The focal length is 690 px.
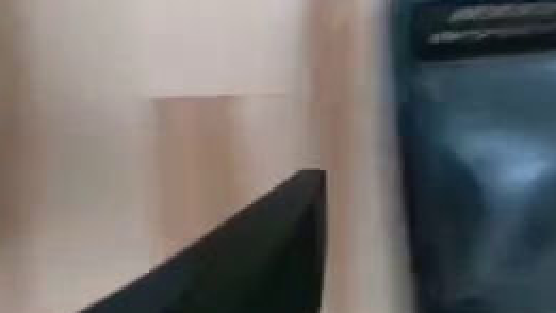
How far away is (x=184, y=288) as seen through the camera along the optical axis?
0.07 metres

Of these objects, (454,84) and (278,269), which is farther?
(454,84)

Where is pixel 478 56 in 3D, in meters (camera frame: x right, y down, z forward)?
(0.060, -0.030, 0.199)

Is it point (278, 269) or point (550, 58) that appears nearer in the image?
point (278, 269)

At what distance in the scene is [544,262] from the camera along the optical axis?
205 millimetres

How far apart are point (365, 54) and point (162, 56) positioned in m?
0.06

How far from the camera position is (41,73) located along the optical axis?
0.20m

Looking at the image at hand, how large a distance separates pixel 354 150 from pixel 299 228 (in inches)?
4.64

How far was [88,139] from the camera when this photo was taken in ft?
0.67

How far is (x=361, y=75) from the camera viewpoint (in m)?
0.20

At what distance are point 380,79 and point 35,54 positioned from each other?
3.79 inches

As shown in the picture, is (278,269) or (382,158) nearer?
(278,269)

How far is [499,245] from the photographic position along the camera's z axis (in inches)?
8.05

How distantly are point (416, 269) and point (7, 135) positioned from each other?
0.12 metres

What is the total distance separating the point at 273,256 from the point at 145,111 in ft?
0.43

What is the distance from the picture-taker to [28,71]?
202 millimetres

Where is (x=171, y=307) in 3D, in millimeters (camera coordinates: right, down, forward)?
(-9, 14, 67)

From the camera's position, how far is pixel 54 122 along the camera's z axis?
0.666 feet

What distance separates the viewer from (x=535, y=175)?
0.20m

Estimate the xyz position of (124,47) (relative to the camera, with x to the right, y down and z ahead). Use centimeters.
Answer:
(-4.2, -3.1, 20.1)

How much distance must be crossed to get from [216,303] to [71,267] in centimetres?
14.9
